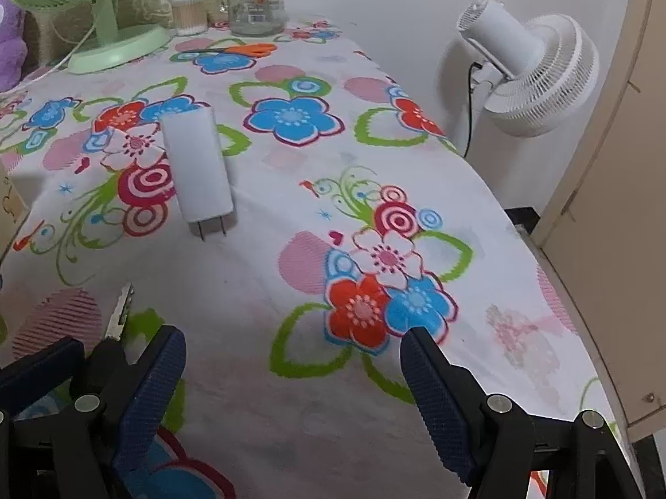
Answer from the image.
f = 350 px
The image puts the white plug adapter seen at <199, 167> at a depth of 16.9 cm.
A gripper closing on the white plug adapter seen at <199, 167> needs an opening of about 2.7 cm.
